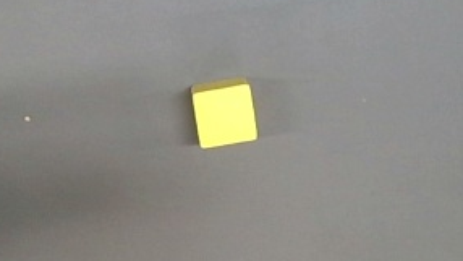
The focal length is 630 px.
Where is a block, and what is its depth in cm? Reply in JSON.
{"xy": [224, 115], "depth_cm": 53.9}
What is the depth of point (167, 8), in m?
0.567
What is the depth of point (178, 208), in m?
0.603
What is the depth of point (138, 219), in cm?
60.6
